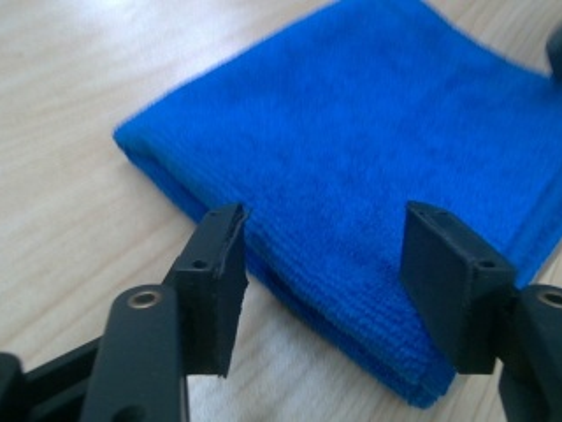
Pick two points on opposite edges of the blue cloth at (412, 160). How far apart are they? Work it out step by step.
Actual span ≈ 13.9 cm
Opposite edges: (261, 44), (543, 261)
Apparent span = sqrt((543 - 261)^2 + (261 - 44)^2) = 356 px
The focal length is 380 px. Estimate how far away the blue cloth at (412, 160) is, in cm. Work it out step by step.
Distance from the camera = focal length * actual span / apparent span = 380 * 13.9 / 356 = 14.8 cm
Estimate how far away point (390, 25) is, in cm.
18.1
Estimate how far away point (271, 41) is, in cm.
17.2
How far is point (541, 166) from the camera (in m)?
0.14
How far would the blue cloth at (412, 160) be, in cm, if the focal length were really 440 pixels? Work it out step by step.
Distance from the camera = focal length * actual span / apparent span = 440 * 13.9 / 356 = 17.2 cm
